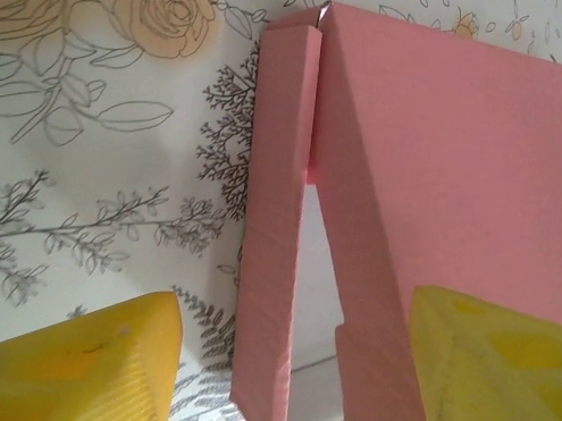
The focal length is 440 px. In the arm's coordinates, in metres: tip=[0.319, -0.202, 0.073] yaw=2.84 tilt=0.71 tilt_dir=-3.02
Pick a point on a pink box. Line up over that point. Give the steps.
Pink box: at (469, 165)
Where the gripper would land: (182, 235)
Error right in the image ≈ 0.076 m
Error up in the image ≈ 0.019 m
Image right, in the arm's axes = (cos(yaw), sin(yaw)) = (cos(2.84), sin(2.84)) = (-0.955, 0.297)
Image up, in the arm's axes = (-sin(yaw), cos(yaw)) = (-0.297, -0.955)
Move = error right × image right + error up × image up = 0.076 × (-0.955, 0.297) + 0.019 × (-0.297, -0.955) = (-0.078, 0.004) m
New position = tip + move = (0.319, -0.202) + (-0.078, 0.004) = (0.241, -0.198) m
Length of the move = √((-0.078)² + 0.004²) = 0.078 m
Lined up before moving (within 0.02 m)? 0.078 ≥ 0.02, so no
